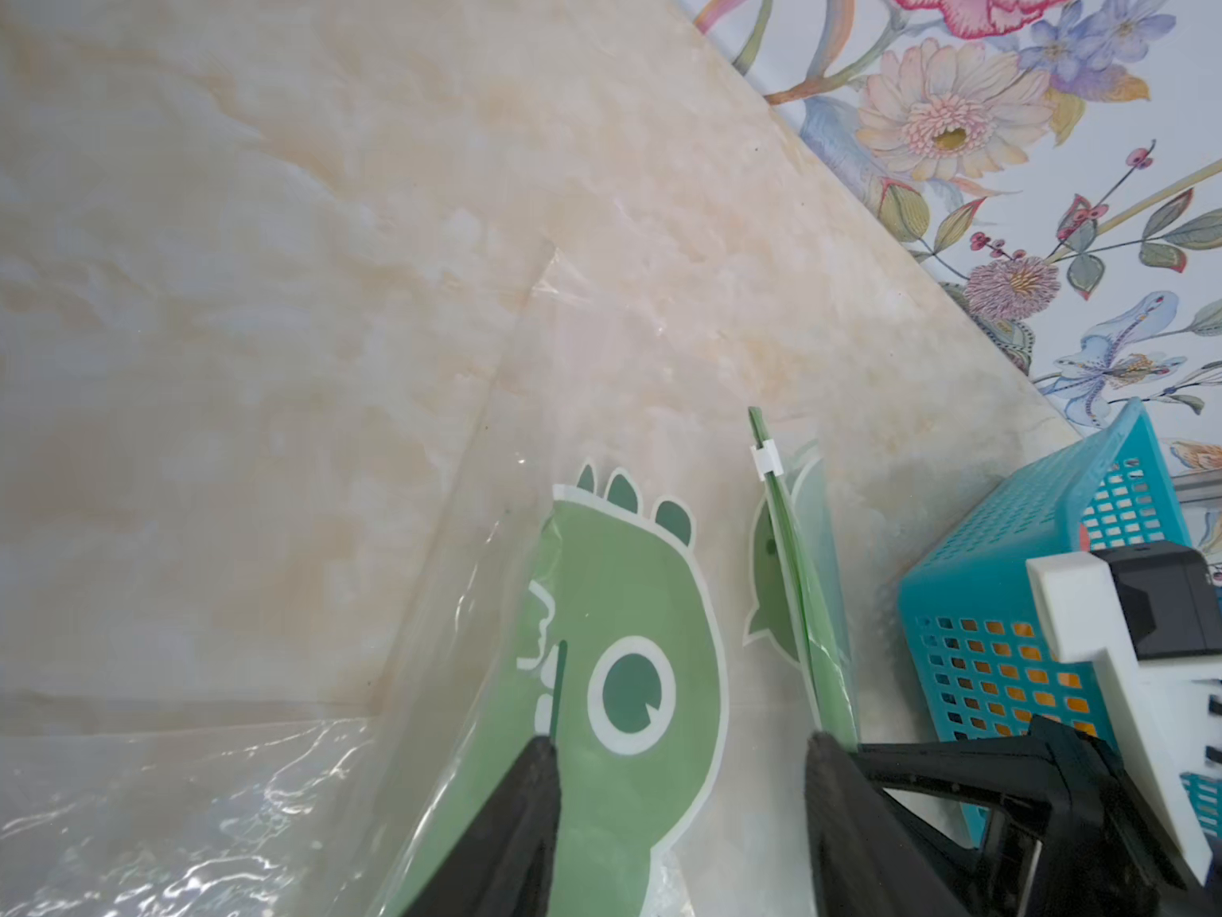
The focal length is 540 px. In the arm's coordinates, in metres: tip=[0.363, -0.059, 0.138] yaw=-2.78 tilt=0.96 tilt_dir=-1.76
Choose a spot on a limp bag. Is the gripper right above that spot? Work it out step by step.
Limp bag: at (577, 626)
Where the gripper would land: (477, 706)
Error right in the picture ~ 0.036 m
Error up in the picture ~ 0.026 m
Picture right, in the arm's axes = (cos(yaw), sin(yaw)) = (cos(-2.78), sin(-2.78)) = (-0.935, -0.354)
Picture up, in the arm's axes = (-sin(yaw), cos(yaw)) = (0.354, -0.935)
Move = error right * picture right + error up * picture up = 0.036 * (-0.935, -0.354) + 0.026 * (0.354, -0.935) = (-0.024, -0.037) m
New position = tip + move = (0.363, -0.059) + (-0.024, -0.037) = (0.339, -0.096) m
Distance to move = sqrt((-0.024)**2 + (-0.037)**2) = 0.044 m
Lined up (within 0.02 m)? 0.044 >= 0.02, so no
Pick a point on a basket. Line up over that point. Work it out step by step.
Basket: at (1018, 683)
Where the gripper would land: (477, 706)
Error right in the picture ~ 0.233 m
Error up in the picture ~ 0.002 m
Picture right, in the arm's axes = (cos(yaw), sin(yaw)) = (cos(-2.78), sin(-2.78)) = (-0.935, -0.354)
Picture up, in the arm's axes = (-sin(yaw), cos(yaw)) = (0.354, -0.935)
Move = error right * picture right + error up * picture up = 0.233 * (-0.935, -0.354) + 0.002 * (0.354, -0.935) = (-0.217, -0.084) m
New position = tip + move = (0.363, -0.059) + (-0.217, -0.084) = (0.146, -0.143) m
Distance to move = sqrt((-0.217)**2 + (-0.084)**2) = 0.233 m
Lined up to begin with (within 0.02 m)? 0.233 >= 0.02, so no
